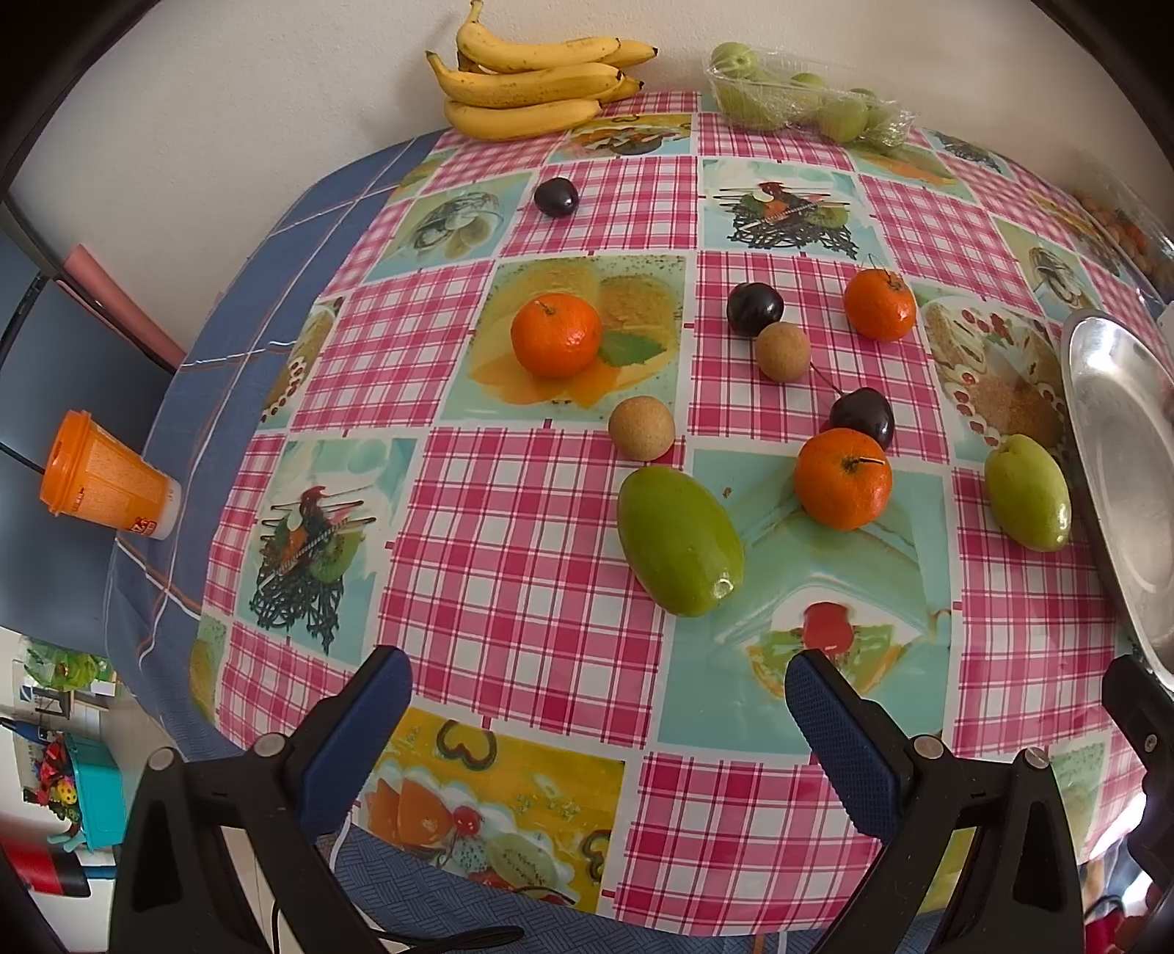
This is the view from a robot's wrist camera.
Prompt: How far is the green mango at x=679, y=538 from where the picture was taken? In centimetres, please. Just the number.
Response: 13.6

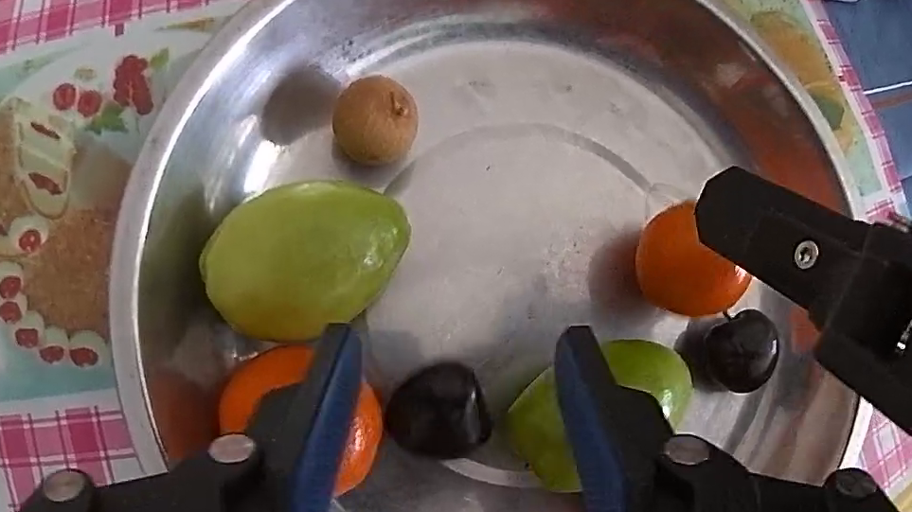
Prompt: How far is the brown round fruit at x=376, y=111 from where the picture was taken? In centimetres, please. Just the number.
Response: 15.9

